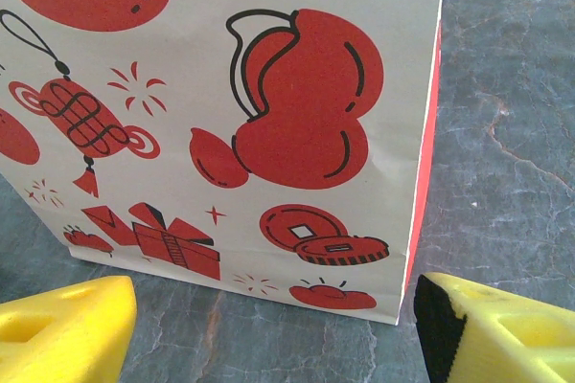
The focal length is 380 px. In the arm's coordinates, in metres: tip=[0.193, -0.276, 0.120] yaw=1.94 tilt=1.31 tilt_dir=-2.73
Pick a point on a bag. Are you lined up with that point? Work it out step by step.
Bag: pixel (203, 101)
Spot straight below the gripper: below the image
Error right in the image ≈ -0.018 m
Error up in the image ≈ 0.057 m
Image right, in the arm's axes = (cos(yaw), sin(yaw)) = (cos(1.94), sin(1.94)) = (-0.361, 0.933)
Image up, in the arm's axes = (-sin(yaw), cos(yaw)) = (-0.933, -0.361)
Move = error right × image right + error up × image up = -0.018 × (-0.361, 0.933) + 0.057 × (-0.933, -0.361) = (-0.047, -0.037) m
New position = tip + move = (0.193, -0.276) + (-0.047, -0.037) = (0.146, -0.313) m
Distance to move = √((-0.047)² + (-0.037)²) = 0.060 m
Lined up (within 0.02 m)? 0.060 ≥ 0.02, so no
